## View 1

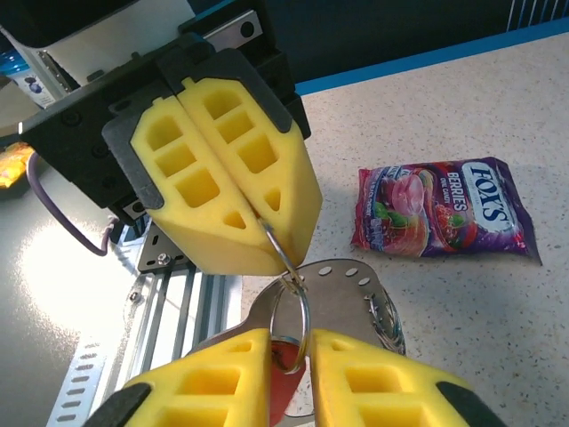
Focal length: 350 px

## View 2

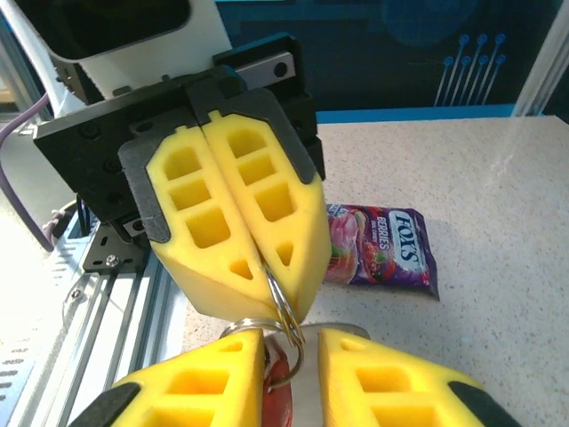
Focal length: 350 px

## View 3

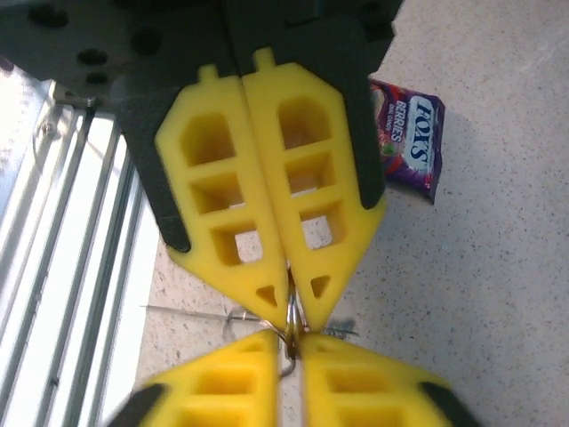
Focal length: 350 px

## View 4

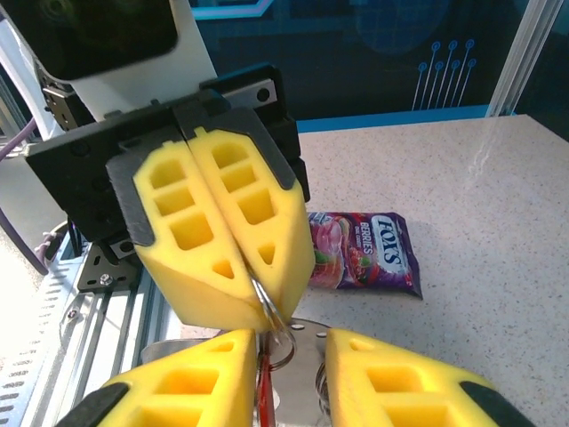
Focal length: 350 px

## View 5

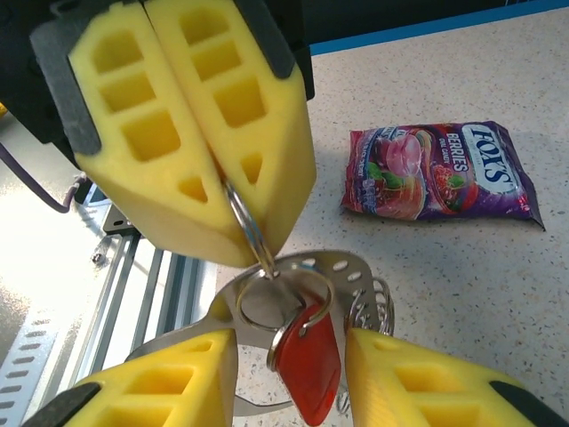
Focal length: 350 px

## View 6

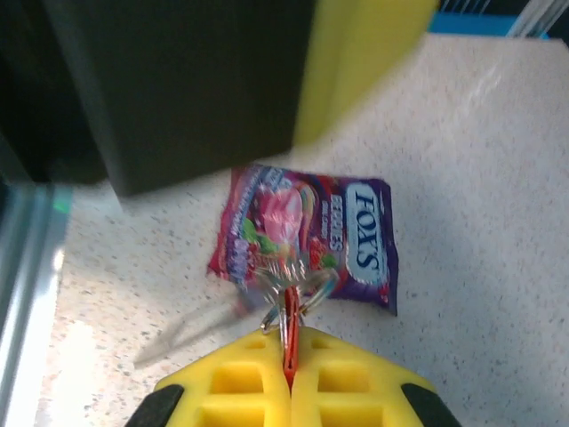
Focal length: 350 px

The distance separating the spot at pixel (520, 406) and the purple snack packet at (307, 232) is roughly 219 millimetres.
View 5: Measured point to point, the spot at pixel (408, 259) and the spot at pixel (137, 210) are 249 millimetres apart.
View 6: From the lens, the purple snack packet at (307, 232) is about 294 millimetres away.
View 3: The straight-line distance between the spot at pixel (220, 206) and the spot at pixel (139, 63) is 35 millimetres.
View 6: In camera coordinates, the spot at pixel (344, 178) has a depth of 332 millimetres.
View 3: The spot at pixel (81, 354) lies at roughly 273 millimetres from the camera.
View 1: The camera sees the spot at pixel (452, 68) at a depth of 558 millimetres.
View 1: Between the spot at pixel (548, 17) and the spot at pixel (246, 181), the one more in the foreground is the spot at pixel (246, 181).
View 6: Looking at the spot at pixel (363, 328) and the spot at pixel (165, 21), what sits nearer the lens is the spot at pixel (165, 21).
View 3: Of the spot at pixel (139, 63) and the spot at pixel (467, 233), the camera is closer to the spot at pixel (139, 63).
